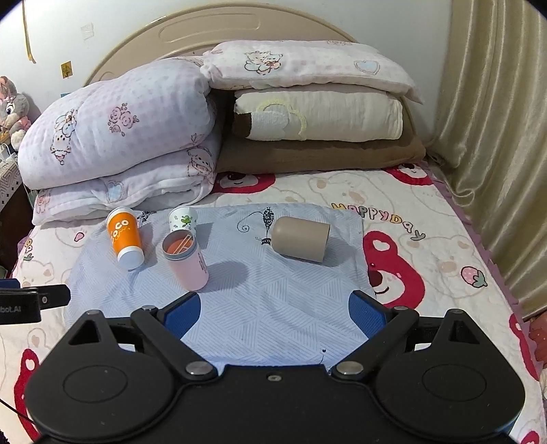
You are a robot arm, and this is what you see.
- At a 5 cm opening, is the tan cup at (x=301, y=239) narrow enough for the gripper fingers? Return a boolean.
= false
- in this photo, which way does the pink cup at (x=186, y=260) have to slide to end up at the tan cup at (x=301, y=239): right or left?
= right
